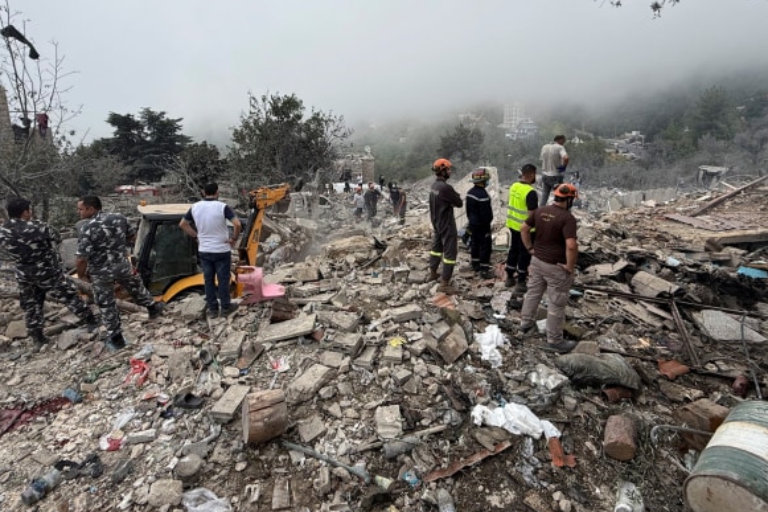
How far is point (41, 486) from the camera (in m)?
2.567
